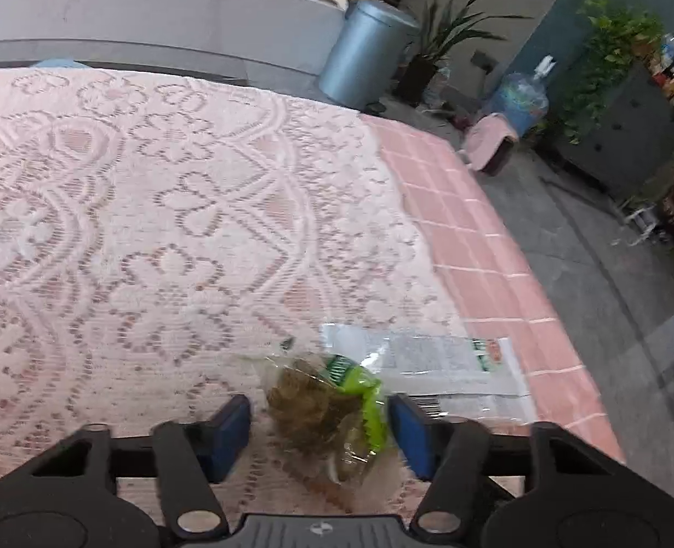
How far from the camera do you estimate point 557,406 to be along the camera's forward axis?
250 mm

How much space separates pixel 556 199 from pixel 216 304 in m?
2.11

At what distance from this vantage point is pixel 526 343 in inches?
10.92

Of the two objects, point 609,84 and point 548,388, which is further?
point 609,84

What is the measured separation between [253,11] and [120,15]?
0.46 meters

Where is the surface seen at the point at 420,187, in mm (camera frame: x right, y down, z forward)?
(73, -76, 349)

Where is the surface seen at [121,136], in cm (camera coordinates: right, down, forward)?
(-14.2, -9.4, 23.6)

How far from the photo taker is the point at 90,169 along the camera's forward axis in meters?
0.21

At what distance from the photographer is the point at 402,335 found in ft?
0.73

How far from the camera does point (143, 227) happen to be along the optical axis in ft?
0.65

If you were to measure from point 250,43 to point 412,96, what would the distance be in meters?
0.76

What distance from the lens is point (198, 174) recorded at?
24.2 centimetres

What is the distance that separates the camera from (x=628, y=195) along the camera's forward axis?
2674 millimetres

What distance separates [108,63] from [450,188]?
3.889 feet

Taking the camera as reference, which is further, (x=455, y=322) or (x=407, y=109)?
(x=407, y=109)

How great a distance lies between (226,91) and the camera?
0.32m

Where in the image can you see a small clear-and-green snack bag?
[326,414]
